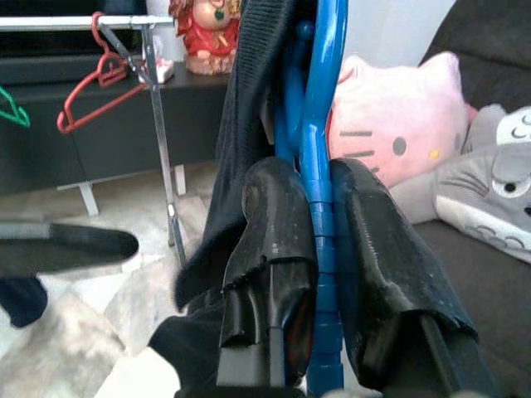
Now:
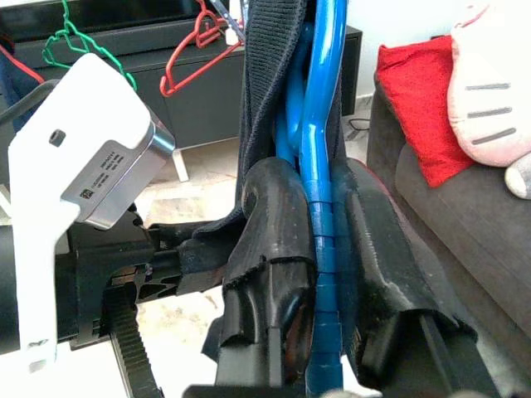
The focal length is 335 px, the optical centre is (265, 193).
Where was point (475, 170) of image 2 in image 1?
hidden
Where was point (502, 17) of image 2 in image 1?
[363, 79]
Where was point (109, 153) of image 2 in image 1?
out of view
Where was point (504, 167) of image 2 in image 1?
hidden
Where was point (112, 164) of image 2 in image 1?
out of view
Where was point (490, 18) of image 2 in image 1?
[355, 79]
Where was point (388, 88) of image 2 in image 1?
hidden
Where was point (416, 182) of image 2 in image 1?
hidden
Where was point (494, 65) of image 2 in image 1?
[360, 116]
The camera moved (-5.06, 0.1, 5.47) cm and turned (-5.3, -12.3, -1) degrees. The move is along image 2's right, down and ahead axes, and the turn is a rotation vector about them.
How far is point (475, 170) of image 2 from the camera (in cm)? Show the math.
Match in image 1: hidden, so can't triangulate
Depth by eye ≈ 68.2 cm
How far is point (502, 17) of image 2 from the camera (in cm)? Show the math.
Match in image 1: (363, 79)
Lens distortion: small
Corrected for the turn = (363, 79) rotated by (5.3, 12.3, 1) degrees = (456, 33)
Parallax in x = 456 - 502 = -46 px
Pixels from centre = 456 - 265 = 191 px
Depth = (focal length × move right - pixels from centre × move ahead) / parallax = (335 × (-5.06) - 191 × 5.47) / (-46) = (-1695.1 - 1044.77) / (-46) = -2739.87 / (-46) = 59.6 cm
